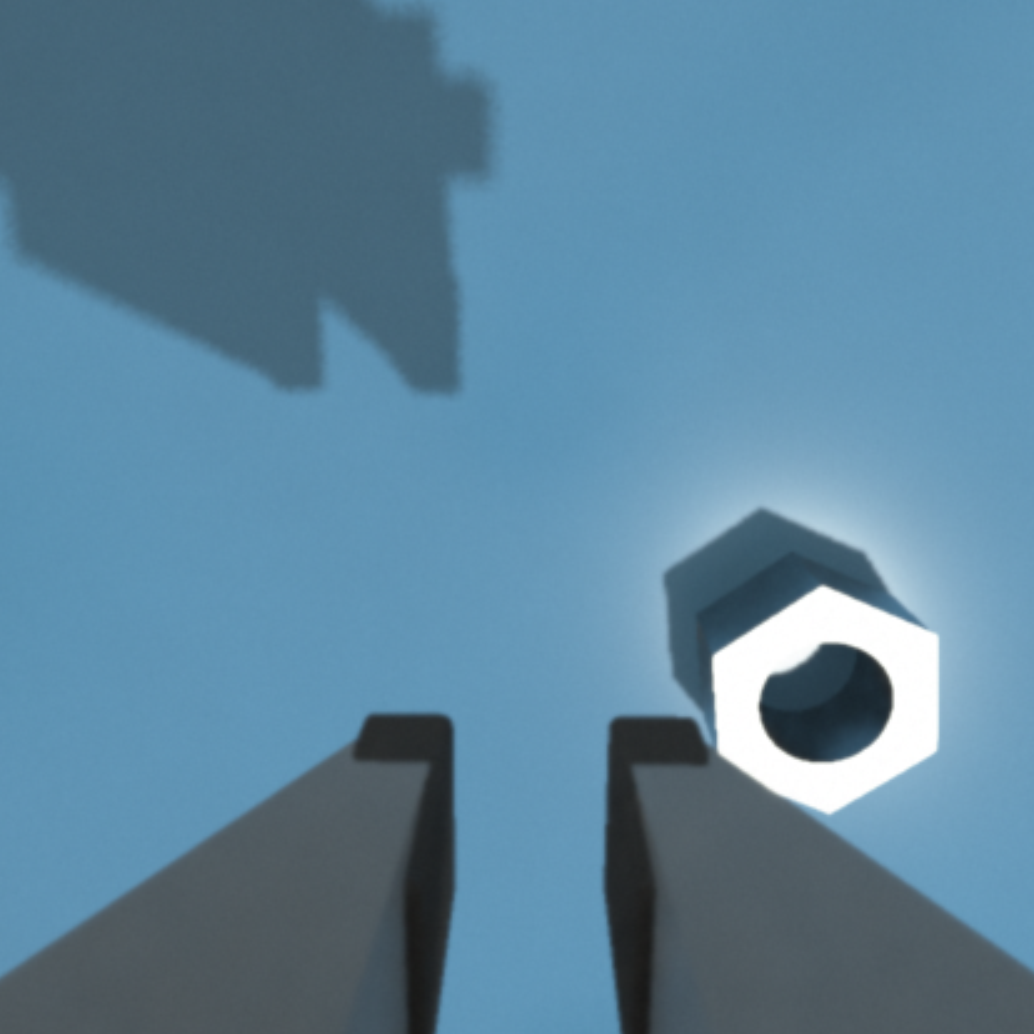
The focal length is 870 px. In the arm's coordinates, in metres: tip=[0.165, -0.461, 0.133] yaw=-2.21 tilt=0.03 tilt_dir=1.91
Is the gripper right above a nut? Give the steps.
Nut: at (837, 728)
Spot straight below the gripper: (540, 543)
Gap right in the picture ≈ 0.059 m
Gap up in the picture ≈ -0.034 m
Picture right, in the arm's axes = (cos(yaw), sin(yaw)) = (cos(-2.21), sin(-2.21)) = (-0.597, -0.803)
Picture up, in the arm's axes = (-sin(yaw), cos(yaw)) = (0.803, -0.597)
Move = gap right × picture right + gap up × picture up = 0.059 × (-0.597, -0.803) + (-0.034) × (0.803, -0.597) = (-0.063, -0.027) m
Target = tip + move = (0.165, -0.461) + (-0.063, -0.027) = (0.102, -0.488) m
Length of the move = √((-0.063)² + (-0.027)²) = 0.069 m
Lined up (within 0.02 m)? 0.069 ≥ 0.02, so no
